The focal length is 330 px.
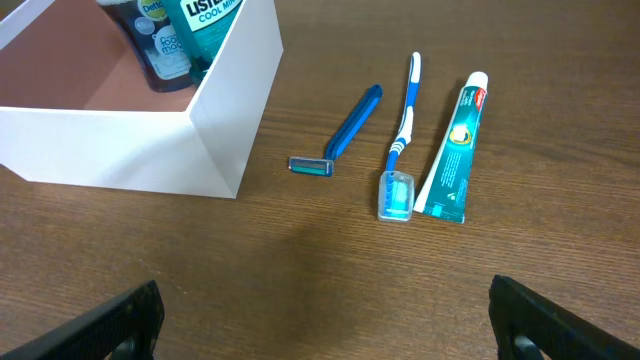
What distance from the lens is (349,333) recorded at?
0.193 metres

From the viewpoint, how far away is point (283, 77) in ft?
1.093

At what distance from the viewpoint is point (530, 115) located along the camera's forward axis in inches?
10.85

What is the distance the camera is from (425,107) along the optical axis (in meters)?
0.292

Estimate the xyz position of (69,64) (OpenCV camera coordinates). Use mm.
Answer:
(-239, -110, 310)

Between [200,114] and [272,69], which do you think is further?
[272,69]

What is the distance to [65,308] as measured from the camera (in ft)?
0.710

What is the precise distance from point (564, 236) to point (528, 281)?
0.145 feet

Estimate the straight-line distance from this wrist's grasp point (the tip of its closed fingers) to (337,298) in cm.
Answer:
11.9

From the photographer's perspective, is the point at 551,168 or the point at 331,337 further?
the point at 551,168

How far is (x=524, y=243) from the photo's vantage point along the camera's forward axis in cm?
21.4

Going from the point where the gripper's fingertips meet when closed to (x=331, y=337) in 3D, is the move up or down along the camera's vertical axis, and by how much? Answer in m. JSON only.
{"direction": "down", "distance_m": 0.060}

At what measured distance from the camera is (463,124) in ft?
0.826

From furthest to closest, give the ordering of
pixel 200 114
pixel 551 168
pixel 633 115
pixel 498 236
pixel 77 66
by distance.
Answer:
pixel 77 66 > pixel 633 115 > pixel 551 168 > pixel 498 236 > pixel 200 114

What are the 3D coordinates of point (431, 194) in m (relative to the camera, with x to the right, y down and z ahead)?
(0.081, 0.011, 0.230)

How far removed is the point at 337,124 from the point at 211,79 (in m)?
0.124

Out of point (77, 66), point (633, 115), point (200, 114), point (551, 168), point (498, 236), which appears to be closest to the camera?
point (200, 114)

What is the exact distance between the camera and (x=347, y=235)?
0.229 m

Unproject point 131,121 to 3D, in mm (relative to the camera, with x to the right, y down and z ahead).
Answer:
(-107, -33, 186)

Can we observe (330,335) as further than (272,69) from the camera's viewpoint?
No

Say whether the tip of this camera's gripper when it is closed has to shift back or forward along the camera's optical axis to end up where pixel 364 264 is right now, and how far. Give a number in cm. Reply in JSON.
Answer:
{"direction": "forward", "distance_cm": 12.2}

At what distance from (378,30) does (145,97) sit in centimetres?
26.3

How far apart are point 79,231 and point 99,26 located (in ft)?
0.741

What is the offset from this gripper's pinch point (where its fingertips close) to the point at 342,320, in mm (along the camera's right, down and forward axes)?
(16, 52, 103)

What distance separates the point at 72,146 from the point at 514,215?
0.309 meters

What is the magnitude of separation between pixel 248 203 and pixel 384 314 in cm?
12.6

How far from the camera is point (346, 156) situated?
0.269 meters
